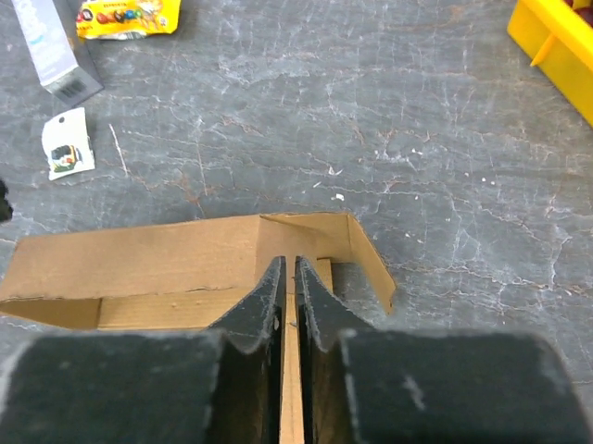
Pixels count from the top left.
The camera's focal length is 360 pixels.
How far is the small white printed tag located at [68, 143] from where the picture was taken? Report lengths in millimetres. -> 367 millimeters.
depth from camera for point [195, 322]
Report lengths in millimetres. -> 302 millimeters.
Between point [264, 203] and point [236, 59], which is nearer the lens? -> Point [264, 203].
Verify: point [453, 104] has smaller depth from the camera than point [194, 90]. -> Yes.
Tell me how far into the scene point [181, 106] sits, measured from the camera. Report lengths in millimetres. -> 368 millimeters.
